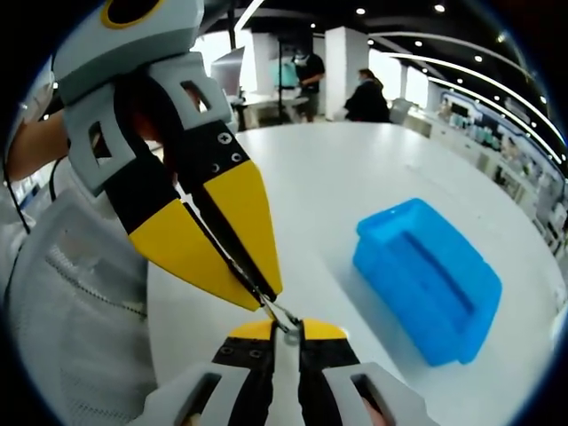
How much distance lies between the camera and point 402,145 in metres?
0.55

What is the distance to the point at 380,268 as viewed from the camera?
15.6 cm

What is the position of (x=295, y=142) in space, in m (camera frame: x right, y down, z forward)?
(0.027, -0.239, 0.504)

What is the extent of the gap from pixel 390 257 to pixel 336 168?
11.09 inches

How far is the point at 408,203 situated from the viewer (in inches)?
7.79

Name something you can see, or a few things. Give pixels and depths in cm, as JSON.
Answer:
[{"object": "container", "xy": [430, 280], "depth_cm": 17.0}]

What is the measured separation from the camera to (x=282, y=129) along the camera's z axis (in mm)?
627

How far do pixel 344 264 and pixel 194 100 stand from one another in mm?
201

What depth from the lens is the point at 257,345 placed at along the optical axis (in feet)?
0.24

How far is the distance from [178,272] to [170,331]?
153mm

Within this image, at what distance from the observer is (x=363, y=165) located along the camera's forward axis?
393mm

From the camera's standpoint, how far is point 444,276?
0.17m

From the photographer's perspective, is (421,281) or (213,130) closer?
(213,130)

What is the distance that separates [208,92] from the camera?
6.3cm

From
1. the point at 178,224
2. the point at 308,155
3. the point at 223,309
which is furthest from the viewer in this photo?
the point at 308,155

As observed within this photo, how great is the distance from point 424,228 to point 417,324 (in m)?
0.13

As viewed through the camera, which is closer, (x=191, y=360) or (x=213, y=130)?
(x=213, y=130)

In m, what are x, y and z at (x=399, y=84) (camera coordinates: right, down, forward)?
(2.886, -3.597, 3.110)
